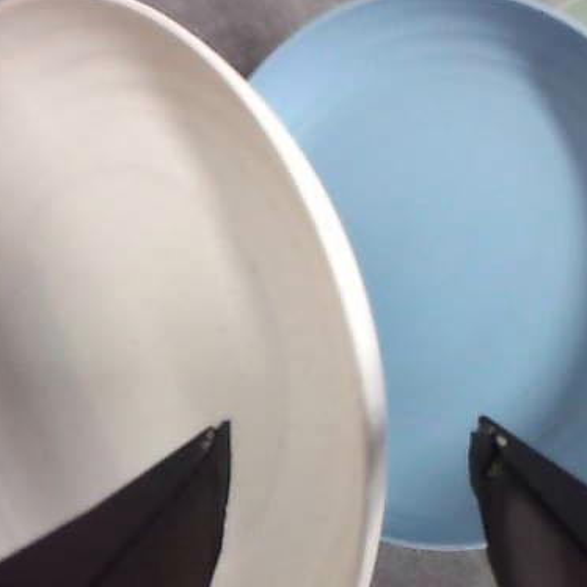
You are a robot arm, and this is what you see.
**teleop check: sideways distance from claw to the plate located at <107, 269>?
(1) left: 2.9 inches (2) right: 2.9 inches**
1

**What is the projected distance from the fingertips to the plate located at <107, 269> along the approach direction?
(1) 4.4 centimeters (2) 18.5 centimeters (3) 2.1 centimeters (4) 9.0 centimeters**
4

